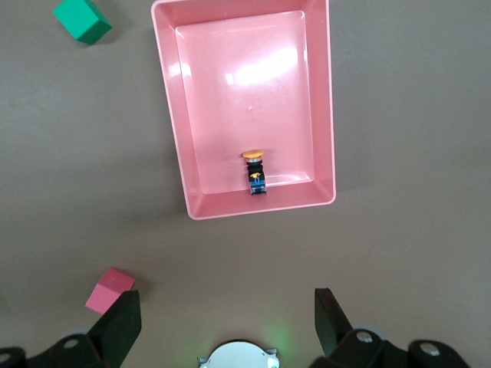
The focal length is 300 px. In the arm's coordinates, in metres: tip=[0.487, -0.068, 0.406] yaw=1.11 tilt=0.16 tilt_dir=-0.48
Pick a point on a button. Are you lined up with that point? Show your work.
Button: at (255, 172)
Spot straight below the gripper: (239, 157)
Gap right in the picture: about 0.029 m
Gap up in the picture: about -0.022 m
Picture right, in the arm's axes = (cos(yaw), sin(yaw)) = (cos(1.11), sin(1.11)) = (0.445, 0.896)
Picture up, in the arm's axes = (-sin(yaw), cos(yaw)) = (-0.896, 0.445)
Move = gap right * picture right + gap up * picture up = 0.029 * (0.445, 0.896) + (-0.022) * (-0.896, 0.445) = (0.033, 0.016) m
Target = tip + move = (0.487, -0.068) + (0.033, 0.016) = (0.520, -0.052) m
Distance to move = sqrt(0.033^2 + 0.016^2) = 0.037 m
Lined up (within 0.02 m)? 0.037 >= 0.02, so no
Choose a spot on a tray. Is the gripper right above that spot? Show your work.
Tray: at (183, 160)
Spot straight below the gripper: (239, 157)
Gap right in the picture: about -0.088 m
Gap up in the picture: about 0.011 m
Picture right, in the arm's axes = (cos(yaw), sin(yaw)) = (cos(1.11), sin(1.11)) = (0.445, 0.896)
Picture up, in the arm's axes = (-sin(yaw), cos(yaw)) = (-0.896, 0.445)
Move = gap right * picture right + gap up * picture up = -0.088 * (0.445, 0.896) + 0.011 * (-0.896, 0.445) = (-0.049, -0.074) m
Target = tip + move = (0.487, -0.068) + (-0.049, -0.074) = (0.438, -0.142) m
Distance to move = sqrt((-0.049)^2 + (-0.074)^2) = 0.089 m
Lined up (within 0.02 m)? 0.089 >= 0.02, so no
